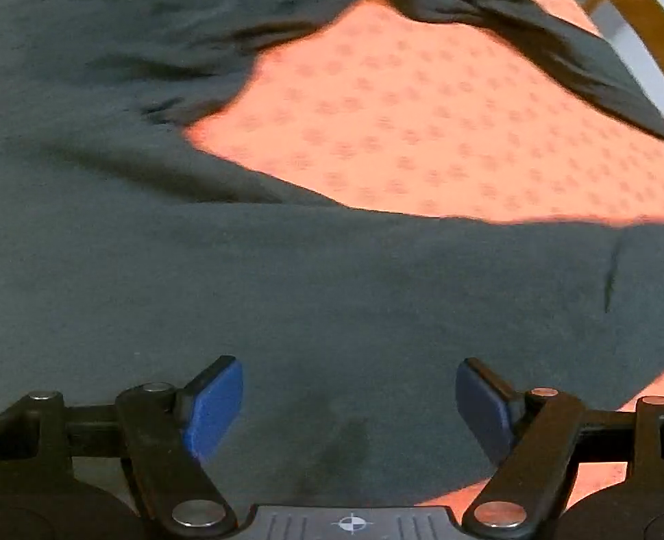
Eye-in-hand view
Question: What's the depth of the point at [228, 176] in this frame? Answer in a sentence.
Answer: Looking through the camera, the point at [228, 176] is about 0.220 m away.

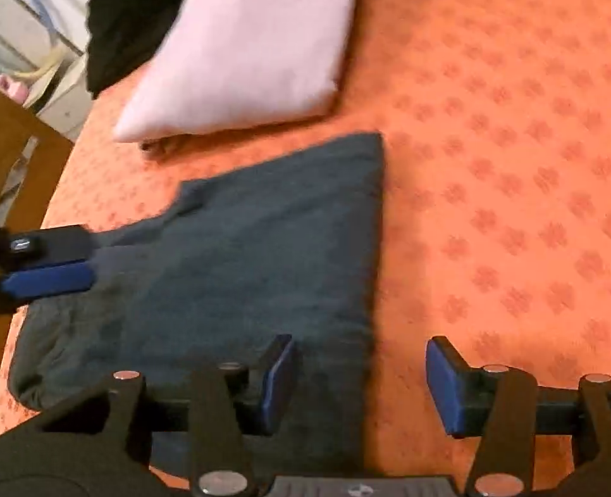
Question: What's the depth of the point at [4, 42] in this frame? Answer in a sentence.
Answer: Looking through the camera, the point at [4, 42] is about 2.524 m away.

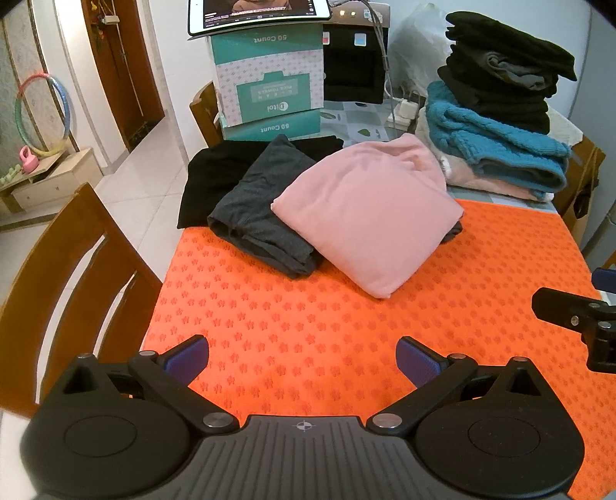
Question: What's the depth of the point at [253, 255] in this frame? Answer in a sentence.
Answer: Looking through the camera, the point at [253, 255] is about 0.390 m away.

